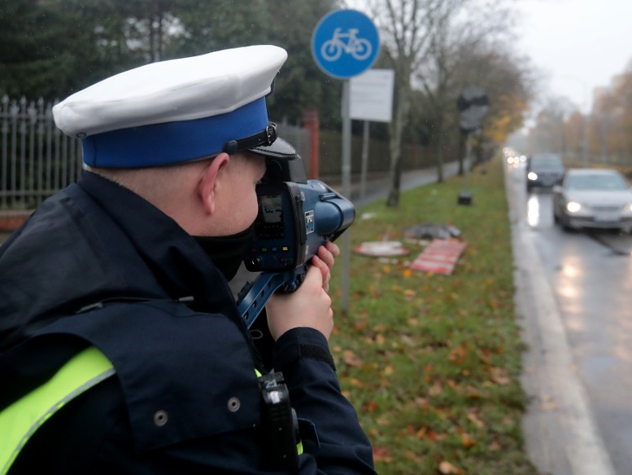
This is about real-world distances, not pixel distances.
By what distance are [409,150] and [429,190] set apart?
990 cm

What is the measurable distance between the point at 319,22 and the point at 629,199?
37.4ft

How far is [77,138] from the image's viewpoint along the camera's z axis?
115 centimetres

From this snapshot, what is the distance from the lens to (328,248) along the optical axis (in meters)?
1.68

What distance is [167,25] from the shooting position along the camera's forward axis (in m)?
3.97

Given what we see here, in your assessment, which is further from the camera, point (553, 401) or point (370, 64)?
point (370, 64)

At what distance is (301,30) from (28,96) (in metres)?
7.12

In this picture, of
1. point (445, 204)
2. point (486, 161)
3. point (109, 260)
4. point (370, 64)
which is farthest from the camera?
point (486, 161)

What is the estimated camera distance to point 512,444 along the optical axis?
12.3 feet

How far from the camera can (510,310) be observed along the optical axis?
22.7 ft

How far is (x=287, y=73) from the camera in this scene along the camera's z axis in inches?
149

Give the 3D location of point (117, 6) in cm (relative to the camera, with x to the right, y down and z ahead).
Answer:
(-157, -182, 516)

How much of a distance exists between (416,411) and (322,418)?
3057 millimetres

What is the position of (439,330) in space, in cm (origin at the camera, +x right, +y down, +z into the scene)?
(110, 83, 579)

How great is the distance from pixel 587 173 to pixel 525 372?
12275mm

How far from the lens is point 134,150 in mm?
1075

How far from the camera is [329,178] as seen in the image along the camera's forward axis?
26.3 ft

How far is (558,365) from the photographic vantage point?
5.36m

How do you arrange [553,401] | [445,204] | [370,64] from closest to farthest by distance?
[553,401], [370,64], [445,204]

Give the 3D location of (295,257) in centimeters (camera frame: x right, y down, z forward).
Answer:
(-5, 5, 144)

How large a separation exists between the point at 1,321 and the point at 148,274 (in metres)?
0.22

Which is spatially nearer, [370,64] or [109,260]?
[109,260]

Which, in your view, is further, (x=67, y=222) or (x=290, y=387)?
(x=290, y=387)
